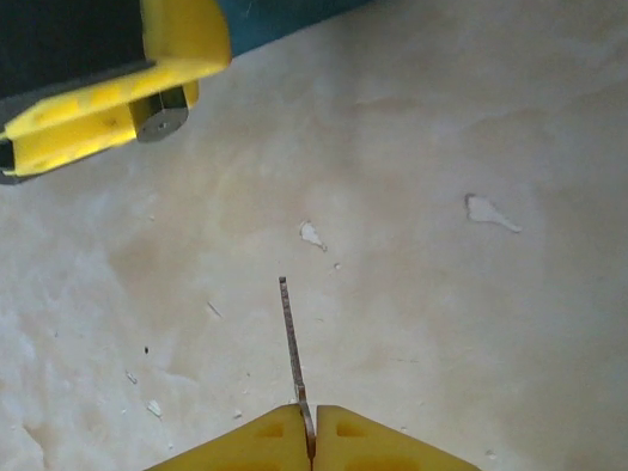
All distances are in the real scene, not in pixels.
The straight-line distance between pixel column 400, row 161 and pixel column 16, row 26 is 99 mm.
A straight line from pixel column 619, row 13 to pixel column 133, row 413 would be 191 mm long.
Pixel column 619, row 13 sits 125 mm from the camera.
The camera's distance to pixel column 542, row 365 is greater than its distance to pixel column 16, row 26 by 23 mm.
Seen from the camera, pixel column 400, row 161 lies at a depth of 142 mm.
Measured from the camera, pixel column 520, row 221 is 121 mm away.
The picture puts pixel column 310, row 69 at a depth of 169 mm.
